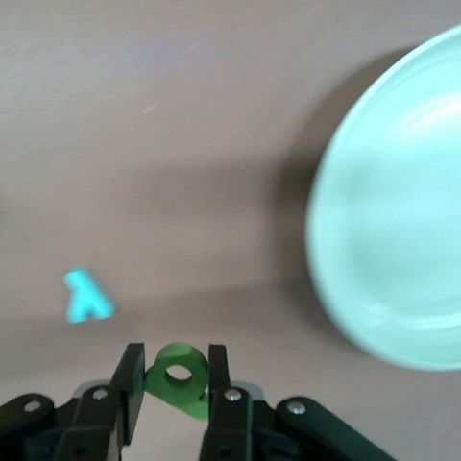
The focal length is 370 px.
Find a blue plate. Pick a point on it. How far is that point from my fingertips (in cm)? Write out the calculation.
Where the fingertips would meet: pixel (177, 367), depth ≈ 16.4 cm
Blue plate: pixel (407, 221), depth ≈ 22.3 cm
Forward = object depth − fingertip depth = 22.3 − 16.4 = 5.9 cm
Right of the fingertips ≈ 13.5 cm
Down from the fingertips ≈ -6.6 cm
Distance = √(forward² + right² + down²) = √(5.9² + 13.5² + (-6.6)²) = 16.1 cm
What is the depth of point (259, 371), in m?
0.250
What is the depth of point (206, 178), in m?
0.212
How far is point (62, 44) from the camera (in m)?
0.188
